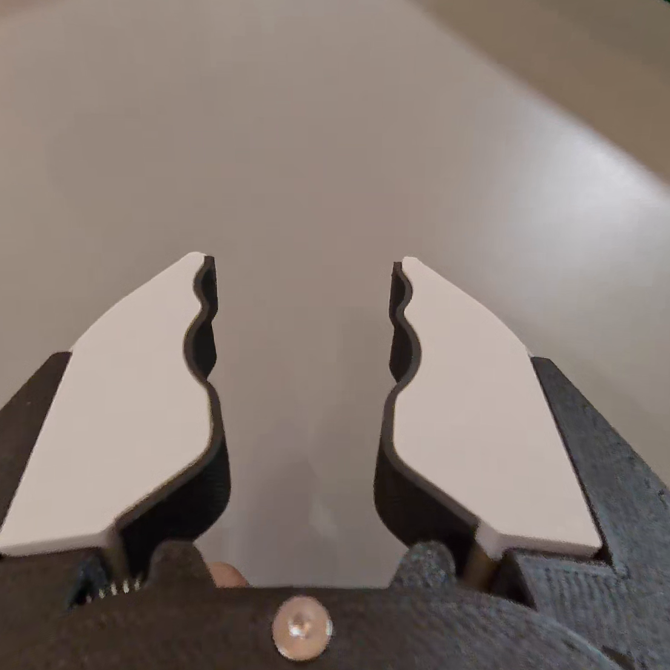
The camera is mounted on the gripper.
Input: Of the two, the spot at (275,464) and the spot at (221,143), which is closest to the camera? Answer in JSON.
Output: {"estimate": "spot at (275,464)"}
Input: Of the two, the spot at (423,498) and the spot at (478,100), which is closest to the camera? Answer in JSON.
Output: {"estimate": "spot at (423,498)"}
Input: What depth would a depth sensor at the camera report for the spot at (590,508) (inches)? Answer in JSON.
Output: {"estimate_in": 2.7}
